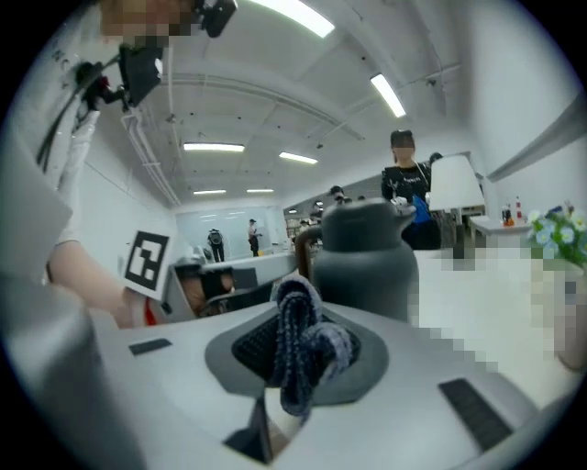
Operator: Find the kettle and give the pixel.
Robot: [367, 262]
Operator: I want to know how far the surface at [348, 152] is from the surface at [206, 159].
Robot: 5.09 meters
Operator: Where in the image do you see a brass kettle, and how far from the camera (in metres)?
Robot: I don't see any brass kettle in this image.
